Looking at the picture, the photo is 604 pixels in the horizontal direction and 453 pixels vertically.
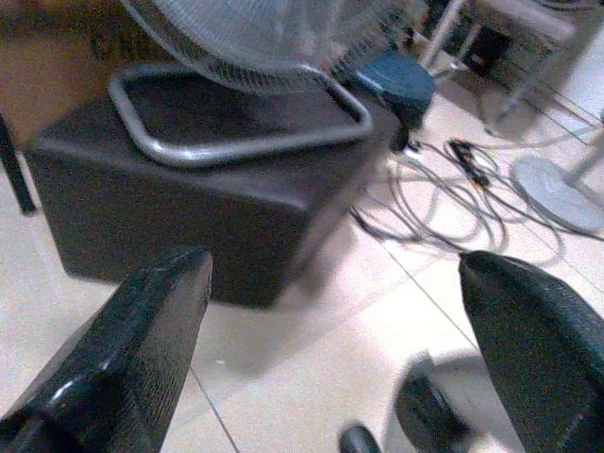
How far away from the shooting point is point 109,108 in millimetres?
555

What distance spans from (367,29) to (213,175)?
0.974 ft

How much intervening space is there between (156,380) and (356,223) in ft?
3.152

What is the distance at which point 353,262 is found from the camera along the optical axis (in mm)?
927

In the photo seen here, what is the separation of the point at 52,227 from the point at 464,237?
100.3 cm

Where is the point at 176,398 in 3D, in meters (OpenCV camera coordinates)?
(-0.028, 0.037, 0.083)

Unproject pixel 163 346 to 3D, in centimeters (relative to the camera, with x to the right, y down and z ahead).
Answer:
(-2.6, 2.2, 7.1)

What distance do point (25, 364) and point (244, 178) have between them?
0.469 metres

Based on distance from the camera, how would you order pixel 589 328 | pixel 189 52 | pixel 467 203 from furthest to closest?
pixel 467 203
pixel 189 52
pixel 589 328

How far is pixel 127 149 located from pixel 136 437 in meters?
0.522

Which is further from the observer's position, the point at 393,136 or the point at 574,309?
the point at 393,136

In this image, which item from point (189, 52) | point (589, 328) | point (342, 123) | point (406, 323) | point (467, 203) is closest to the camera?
point (589, 328)

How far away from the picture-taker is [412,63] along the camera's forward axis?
3.311ft

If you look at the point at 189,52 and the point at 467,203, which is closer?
the point at 189,52

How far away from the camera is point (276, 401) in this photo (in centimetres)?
68.6

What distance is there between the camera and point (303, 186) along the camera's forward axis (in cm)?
58.0

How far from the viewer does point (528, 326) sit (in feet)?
0.240

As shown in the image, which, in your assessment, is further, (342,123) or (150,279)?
(342,123)

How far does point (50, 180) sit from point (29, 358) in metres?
0.306

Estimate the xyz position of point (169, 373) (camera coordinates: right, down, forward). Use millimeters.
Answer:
(-27, 29, 75)

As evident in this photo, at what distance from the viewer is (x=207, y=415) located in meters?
0.641

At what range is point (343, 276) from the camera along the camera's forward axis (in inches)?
35.23

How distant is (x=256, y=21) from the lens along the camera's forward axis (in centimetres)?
47.3
